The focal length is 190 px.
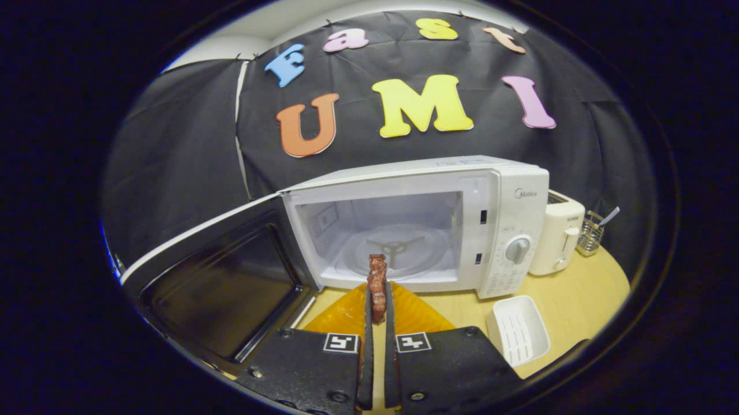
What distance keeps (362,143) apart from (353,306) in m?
0.708

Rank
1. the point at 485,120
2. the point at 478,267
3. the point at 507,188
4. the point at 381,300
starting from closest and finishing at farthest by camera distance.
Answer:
the point at 381,300 < the point at 507,188 < the point at 478,267 < the point at 485,120

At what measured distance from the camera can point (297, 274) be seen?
12.02 inches

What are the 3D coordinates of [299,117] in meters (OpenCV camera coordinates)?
(-0.331, -0.483, 0.693)

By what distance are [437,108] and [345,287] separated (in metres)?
0.742

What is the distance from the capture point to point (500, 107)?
0.486 metres

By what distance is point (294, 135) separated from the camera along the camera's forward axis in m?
0.717

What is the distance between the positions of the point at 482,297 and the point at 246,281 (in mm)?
375

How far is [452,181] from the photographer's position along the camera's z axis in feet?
0.710

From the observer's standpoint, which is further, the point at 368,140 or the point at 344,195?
the point at 368,140

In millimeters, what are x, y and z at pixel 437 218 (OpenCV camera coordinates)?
(202, 23, 549)

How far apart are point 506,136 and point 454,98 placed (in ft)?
0.864

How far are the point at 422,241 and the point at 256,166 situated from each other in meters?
0.828

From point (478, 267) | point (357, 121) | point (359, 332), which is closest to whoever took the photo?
point (359, 332)

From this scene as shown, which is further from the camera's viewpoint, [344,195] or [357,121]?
[357,121]

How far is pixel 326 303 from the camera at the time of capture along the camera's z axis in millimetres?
325

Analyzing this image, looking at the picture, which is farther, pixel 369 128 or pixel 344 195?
pixel 369 128

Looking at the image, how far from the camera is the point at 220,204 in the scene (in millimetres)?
675

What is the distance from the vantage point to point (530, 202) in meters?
0.176

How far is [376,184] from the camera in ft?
0.809

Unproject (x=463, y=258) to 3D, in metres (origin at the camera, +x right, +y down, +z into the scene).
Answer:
(0.143, 0.084, 0.258)

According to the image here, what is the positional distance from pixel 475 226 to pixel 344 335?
0.232 metres

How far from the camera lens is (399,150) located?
0.673 meters
